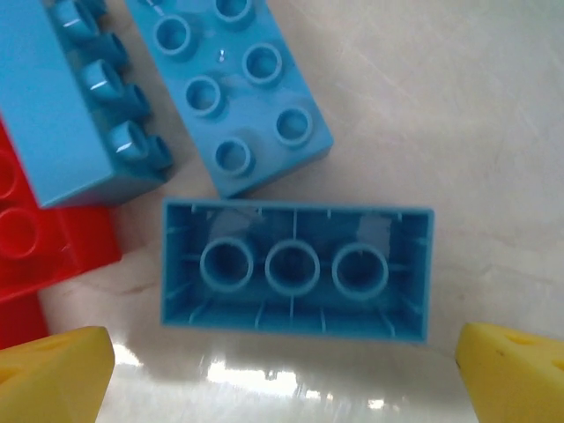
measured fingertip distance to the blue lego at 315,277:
0.02 m.
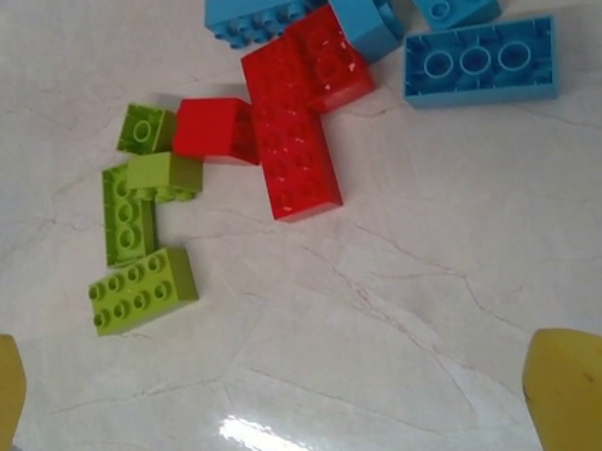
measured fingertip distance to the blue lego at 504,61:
0.20 m.
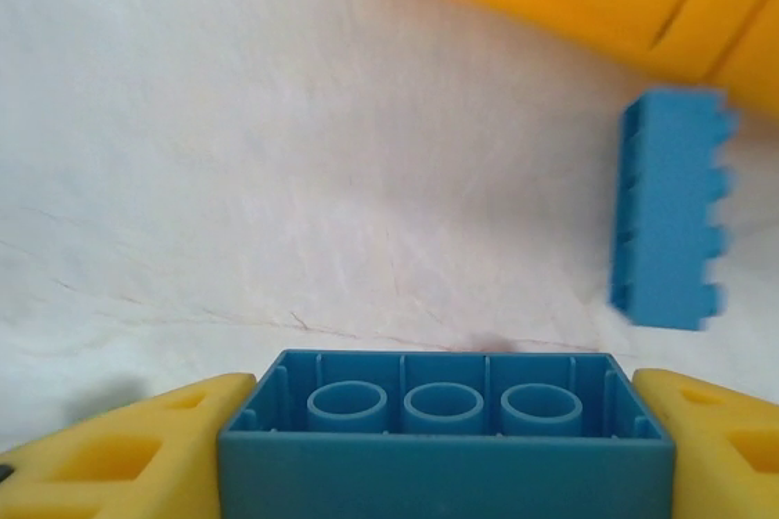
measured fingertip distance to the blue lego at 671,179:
0.09 m.
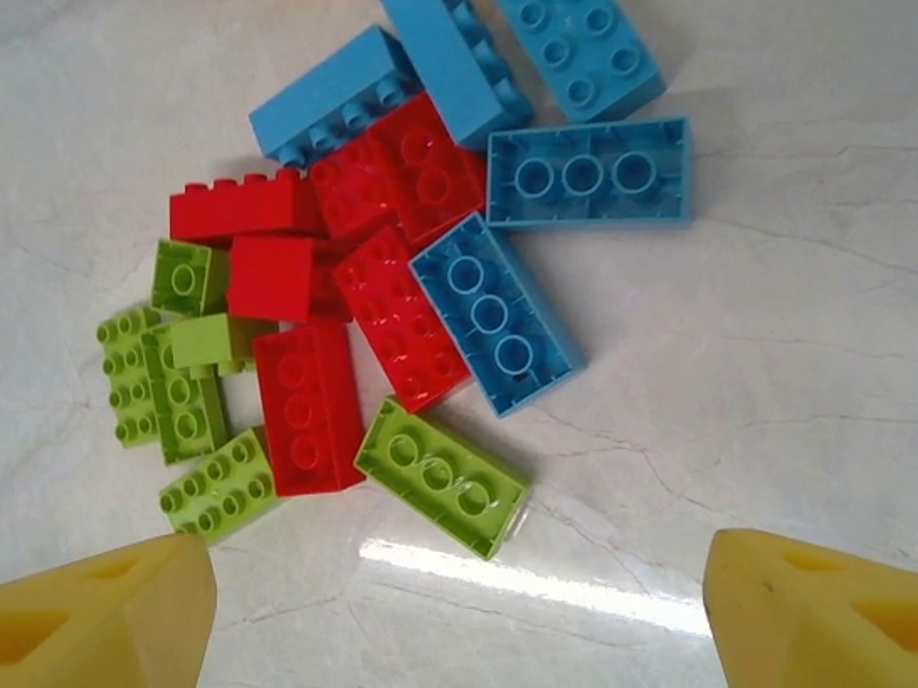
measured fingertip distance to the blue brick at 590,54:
0.17 m.
